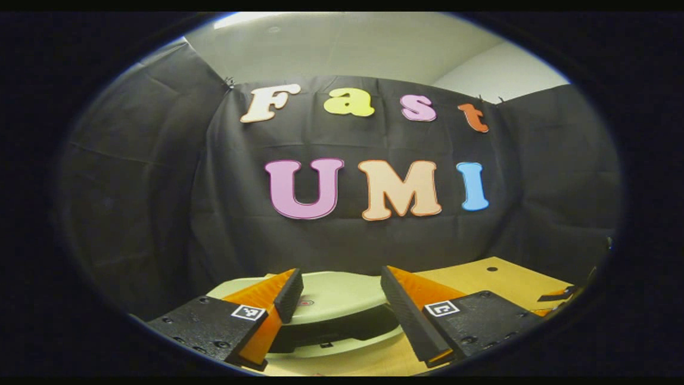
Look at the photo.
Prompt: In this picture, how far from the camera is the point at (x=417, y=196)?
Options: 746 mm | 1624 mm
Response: 746 mm

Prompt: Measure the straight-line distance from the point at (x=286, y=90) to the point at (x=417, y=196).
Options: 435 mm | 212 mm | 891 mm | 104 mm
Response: 891 mm

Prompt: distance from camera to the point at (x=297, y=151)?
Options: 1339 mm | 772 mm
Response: 772 mm

